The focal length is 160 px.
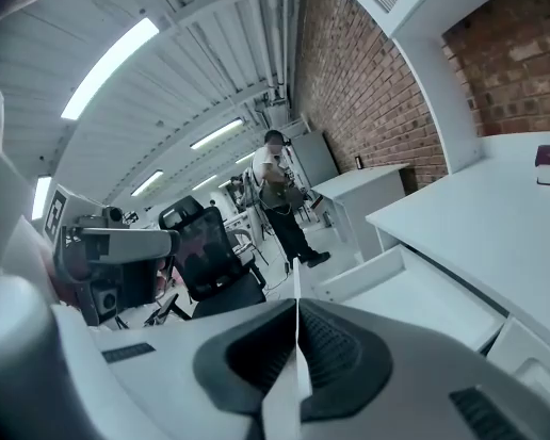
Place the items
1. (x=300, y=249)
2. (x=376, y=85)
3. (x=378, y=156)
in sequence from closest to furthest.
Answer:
(x=376, y=85) → (x=378, y=156) → (x=300, y=249)

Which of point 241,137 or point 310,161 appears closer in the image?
point 310,161

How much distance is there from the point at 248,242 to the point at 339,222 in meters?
1.344

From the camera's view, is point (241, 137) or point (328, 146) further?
point (241, 137)

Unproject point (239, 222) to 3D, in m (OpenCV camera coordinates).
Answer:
(-0.660, 0.040, 2.975)

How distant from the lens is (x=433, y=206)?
0.278 metres

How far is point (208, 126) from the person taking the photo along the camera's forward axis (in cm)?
333.2

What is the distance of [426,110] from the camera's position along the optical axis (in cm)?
52.7

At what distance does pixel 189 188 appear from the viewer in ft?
14.004

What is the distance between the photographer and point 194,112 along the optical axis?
2.700 m

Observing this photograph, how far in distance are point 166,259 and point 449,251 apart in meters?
0.393

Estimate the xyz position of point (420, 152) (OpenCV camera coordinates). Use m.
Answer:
(0.901, -0.437, 0.725)

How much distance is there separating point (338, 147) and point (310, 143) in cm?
49.2

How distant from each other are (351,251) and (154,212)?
5.278 m

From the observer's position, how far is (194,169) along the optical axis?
416.2cm

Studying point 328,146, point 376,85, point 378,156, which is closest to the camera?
point 376,85

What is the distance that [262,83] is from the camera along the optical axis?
103.97 inches

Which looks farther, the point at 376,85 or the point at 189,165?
the point at 189,165

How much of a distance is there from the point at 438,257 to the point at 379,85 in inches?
48.42

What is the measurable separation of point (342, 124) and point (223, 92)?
7.715 ft

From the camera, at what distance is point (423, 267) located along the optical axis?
29.5cm

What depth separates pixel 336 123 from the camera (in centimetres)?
176.6

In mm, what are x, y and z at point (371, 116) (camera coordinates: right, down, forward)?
(767, -868, 1044)
